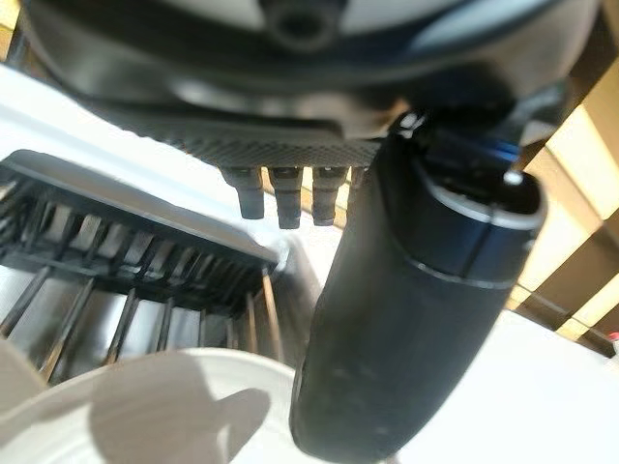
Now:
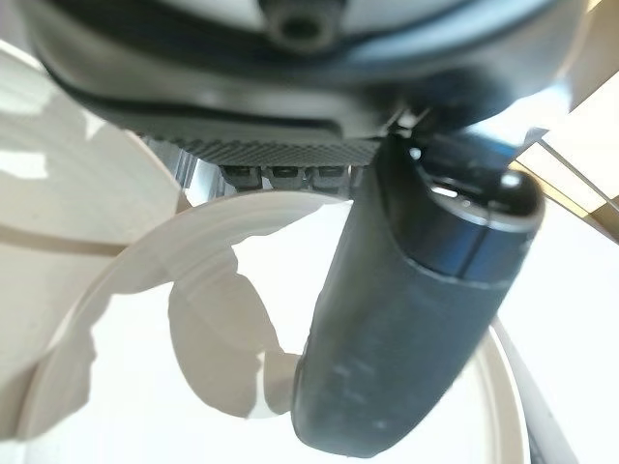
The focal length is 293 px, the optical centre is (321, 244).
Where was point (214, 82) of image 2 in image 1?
on the gripper
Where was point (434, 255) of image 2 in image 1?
on the gripper
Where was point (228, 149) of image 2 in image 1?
on the gripper
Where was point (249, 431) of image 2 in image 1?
out of view
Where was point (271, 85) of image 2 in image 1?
on the gripper
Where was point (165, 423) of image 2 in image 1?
out of view
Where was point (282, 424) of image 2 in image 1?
out of view
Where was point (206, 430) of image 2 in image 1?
out of view
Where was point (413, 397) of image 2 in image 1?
on the gripper
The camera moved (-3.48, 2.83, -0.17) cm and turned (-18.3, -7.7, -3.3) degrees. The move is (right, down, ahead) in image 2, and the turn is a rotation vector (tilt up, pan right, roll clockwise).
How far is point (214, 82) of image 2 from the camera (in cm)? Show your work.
In image 1: it moves with the camera, so can't triangulate
Estimated depth ≈ 4.8 cm
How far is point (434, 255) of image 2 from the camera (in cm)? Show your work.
In image 1: it moves with the camera, so can't triangulate
Estimated depth ≈ 5.0 cm
